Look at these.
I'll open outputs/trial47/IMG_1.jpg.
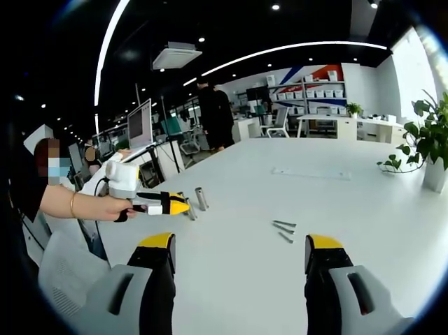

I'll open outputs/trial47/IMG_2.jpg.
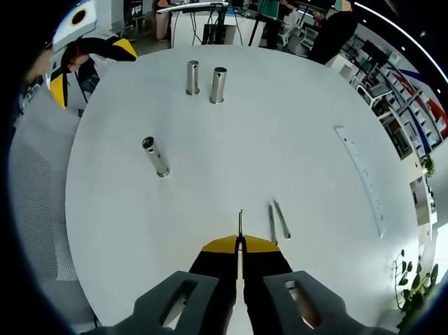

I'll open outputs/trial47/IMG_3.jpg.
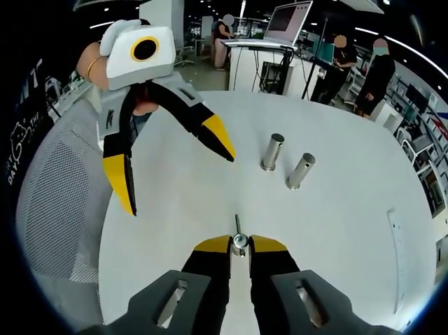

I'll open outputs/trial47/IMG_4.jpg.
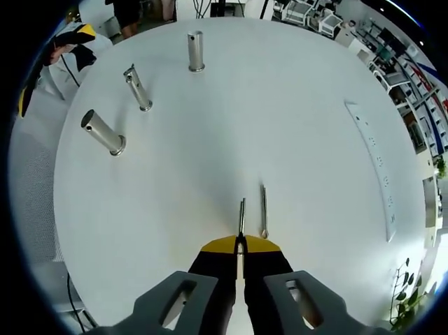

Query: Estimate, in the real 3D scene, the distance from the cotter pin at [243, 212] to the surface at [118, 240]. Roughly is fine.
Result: About 6 inches
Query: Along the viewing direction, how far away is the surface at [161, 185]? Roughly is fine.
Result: About 5 inches
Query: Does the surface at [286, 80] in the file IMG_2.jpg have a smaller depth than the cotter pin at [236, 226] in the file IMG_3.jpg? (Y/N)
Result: N
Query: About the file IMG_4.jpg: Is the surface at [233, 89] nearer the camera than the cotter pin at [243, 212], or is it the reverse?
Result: The cotter pin at [243, 212]
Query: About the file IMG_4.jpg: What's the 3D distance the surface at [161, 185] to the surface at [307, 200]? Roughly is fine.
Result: About 6 inches
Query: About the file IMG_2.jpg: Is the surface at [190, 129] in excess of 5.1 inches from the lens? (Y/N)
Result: Y
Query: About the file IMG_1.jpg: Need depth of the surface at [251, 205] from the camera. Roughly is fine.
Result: About 15 inches
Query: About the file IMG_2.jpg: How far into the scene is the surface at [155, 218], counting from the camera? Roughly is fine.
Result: About 6 inches
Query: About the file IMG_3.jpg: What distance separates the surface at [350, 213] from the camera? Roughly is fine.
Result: About 8 inches
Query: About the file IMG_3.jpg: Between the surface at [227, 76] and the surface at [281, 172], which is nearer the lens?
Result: The surface at [281, 172]
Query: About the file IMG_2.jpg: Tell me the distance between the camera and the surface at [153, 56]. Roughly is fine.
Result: About 12 inches
